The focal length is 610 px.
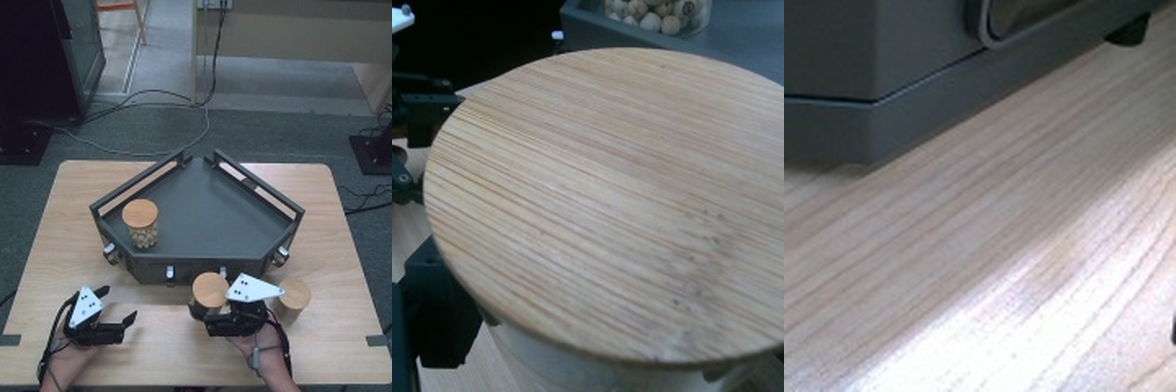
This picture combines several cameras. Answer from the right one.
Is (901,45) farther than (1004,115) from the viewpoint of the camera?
No

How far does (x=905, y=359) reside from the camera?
15.5 cm

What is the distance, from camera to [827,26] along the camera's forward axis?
0.158 metres

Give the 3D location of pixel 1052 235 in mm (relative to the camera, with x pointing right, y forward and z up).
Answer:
(21, 194, -12)

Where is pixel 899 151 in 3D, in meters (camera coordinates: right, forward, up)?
(-0.027, 0.200, 0.015)

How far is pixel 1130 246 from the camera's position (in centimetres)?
19.5

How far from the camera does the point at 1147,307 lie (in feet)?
0.585

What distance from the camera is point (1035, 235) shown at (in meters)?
0.193

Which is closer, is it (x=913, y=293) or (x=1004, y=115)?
(x=913, y=293)

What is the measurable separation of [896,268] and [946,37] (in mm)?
72

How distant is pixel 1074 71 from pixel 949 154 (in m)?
0.080

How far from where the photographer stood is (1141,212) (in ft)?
0.677

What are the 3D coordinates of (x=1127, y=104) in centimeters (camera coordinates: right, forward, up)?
(5.6, 25.1, 3.6)

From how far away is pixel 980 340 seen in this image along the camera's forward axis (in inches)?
6.39

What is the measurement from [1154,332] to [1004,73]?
10.5cm

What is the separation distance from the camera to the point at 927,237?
0.186 metres

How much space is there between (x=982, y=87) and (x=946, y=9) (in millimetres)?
44

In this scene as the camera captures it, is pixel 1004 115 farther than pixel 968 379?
Yes

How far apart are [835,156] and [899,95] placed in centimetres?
2.8

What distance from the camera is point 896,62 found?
17.2 centimetres

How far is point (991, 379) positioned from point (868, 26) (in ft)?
0.318
